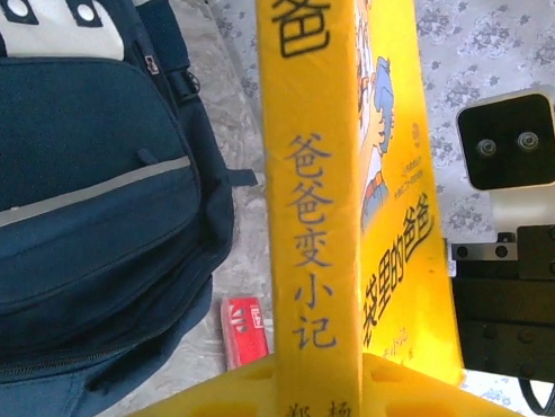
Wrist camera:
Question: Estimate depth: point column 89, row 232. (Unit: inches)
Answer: About 12.4 inches

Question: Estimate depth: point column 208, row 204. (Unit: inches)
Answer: About 16.9 inches

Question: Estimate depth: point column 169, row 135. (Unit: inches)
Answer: About 16.5 inches

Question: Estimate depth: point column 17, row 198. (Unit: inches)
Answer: About 11.3 inches

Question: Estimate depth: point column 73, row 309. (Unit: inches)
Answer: About 11.7 inches

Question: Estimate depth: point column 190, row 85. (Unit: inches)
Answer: About 18.7 inches

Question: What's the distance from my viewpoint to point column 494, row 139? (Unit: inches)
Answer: About 7.6 inches

